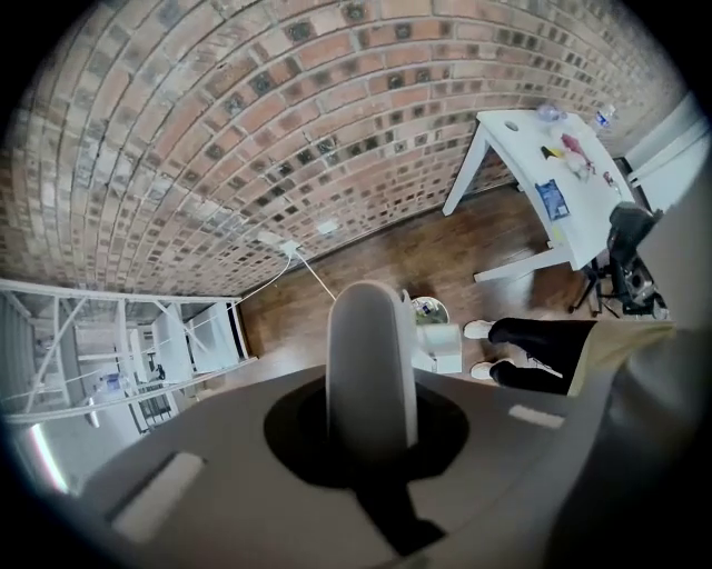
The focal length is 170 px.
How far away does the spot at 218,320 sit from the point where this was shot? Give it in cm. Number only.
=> 122.1
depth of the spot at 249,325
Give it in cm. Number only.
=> 134.7
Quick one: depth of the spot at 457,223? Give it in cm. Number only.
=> 106.3
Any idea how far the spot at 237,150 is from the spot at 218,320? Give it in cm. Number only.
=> 149.4
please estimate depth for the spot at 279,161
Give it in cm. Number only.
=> 40.5
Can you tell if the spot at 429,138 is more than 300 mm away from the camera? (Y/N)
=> Y
